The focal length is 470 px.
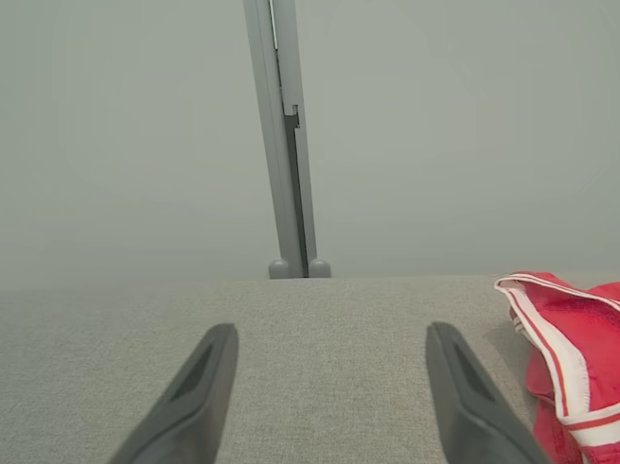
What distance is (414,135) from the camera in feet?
2.44

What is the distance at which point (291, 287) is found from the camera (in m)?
0.49

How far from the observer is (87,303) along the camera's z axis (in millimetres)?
496

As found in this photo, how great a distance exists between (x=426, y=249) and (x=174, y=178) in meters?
0.45

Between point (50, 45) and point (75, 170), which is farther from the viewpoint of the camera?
point (75, 170)

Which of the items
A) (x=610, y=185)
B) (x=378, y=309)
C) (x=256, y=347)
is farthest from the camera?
(x=610, y=185)

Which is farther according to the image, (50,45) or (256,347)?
(50,45)

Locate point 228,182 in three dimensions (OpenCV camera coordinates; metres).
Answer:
(-0.139, -0.081, 0.815)

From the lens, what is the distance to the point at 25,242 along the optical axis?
90.5 cm

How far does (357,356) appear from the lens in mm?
357

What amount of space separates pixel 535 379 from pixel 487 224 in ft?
1.70

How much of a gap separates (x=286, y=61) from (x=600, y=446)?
2.136 feet

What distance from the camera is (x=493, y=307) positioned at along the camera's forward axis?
1.377 ft

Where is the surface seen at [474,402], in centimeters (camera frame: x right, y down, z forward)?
(3.0, 3.1, 8.0)

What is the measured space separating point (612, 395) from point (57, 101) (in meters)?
0.85

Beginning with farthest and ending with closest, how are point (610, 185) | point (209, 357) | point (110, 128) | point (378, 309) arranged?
1. point (110, 128)
2. point (610, 185)
3. point (378, 309)
4. point (209, 357)

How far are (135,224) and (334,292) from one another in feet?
1.72

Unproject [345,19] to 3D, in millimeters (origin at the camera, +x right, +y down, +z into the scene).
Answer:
(49, -296, 697)

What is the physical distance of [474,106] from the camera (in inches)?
28.14

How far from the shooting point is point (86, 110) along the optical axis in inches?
31.23

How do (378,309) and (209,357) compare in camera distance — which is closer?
(209,357)

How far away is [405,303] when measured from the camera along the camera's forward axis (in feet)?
1.43

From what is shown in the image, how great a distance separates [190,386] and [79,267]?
93.3 centimetres
